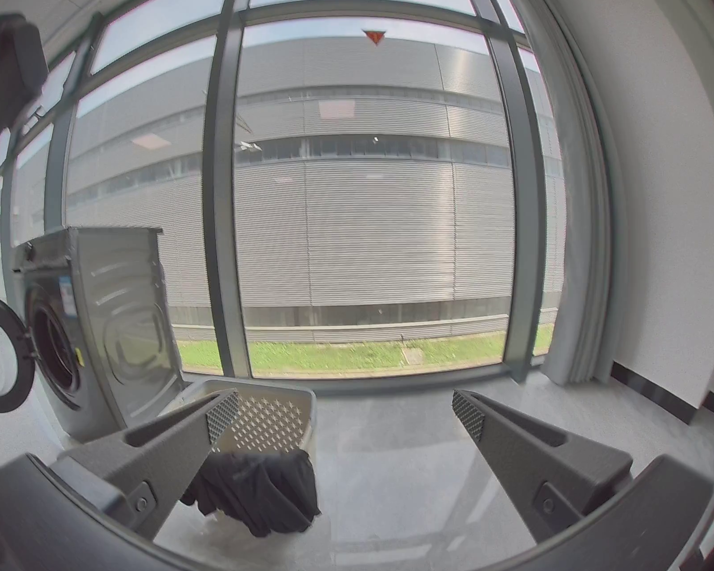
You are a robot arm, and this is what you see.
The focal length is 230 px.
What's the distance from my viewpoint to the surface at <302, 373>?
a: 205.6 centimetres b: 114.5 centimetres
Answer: b
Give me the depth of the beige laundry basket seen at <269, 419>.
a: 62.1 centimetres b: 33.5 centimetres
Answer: a
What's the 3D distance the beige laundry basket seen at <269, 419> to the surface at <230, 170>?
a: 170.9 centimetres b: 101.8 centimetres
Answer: b
